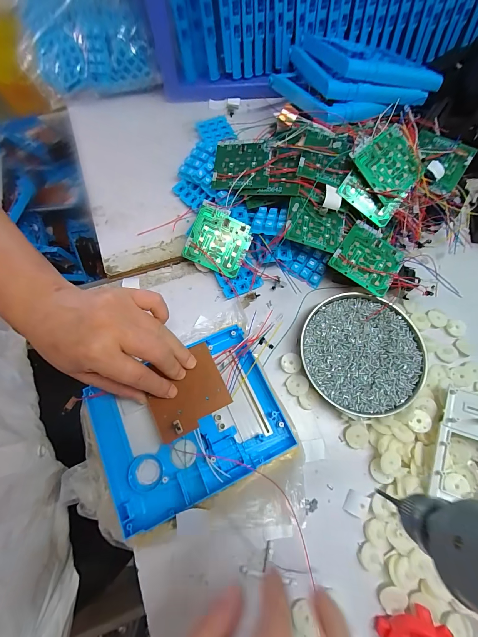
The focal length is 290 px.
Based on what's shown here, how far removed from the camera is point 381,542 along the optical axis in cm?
27.4

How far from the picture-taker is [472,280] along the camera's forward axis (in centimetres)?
38.6

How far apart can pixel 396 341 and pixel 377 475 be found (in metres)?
0.143

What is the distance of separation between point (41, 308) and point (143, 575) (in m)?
0.256

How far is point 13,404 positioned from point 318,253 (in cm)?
36.7

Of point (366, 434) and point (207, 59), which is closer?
point (366, 434)

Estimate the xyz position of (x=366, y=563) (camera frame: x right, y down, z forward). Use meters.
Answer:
(0.119, 0.229, 0.268)

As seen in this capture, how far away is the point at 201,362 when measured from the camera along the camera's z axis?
290 mm

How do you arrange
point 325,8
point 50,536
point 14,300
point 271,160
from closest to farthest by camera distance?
point 14,300, point 50,536, point 271,160, point 325,8

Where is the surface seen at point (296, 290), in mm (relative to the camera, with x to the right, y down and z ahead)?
(73, -35, 364)

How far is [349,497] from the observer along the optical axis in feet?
0.943

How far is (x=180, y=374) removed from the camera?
0.276 m

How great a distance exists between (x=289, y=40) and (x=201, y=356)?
1.595 ft

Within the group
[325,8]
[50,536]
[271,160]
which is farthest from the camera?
[325,8]

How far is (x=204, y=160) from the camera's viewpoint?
1.272ft

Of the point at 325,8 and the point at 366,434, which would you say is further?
the point at 325,8

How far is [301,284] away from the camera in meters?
0.367

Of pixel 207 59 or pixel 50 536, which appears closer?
pixel 50 536

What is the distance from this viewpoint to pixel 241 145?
37.4cm

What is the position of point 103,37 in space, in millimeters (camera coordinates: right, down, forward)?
(-194, -403, 411)

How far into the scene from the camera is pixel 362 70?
35.2 cm

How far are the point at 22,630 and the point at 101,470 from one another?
0.422 feet

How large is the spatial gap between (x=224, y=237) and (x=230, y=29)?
31.0cm
